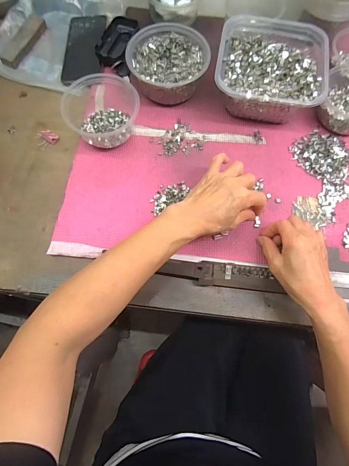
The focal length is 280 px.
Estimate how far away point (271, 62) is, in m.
0.448
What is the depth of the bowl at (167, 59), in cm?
48.8
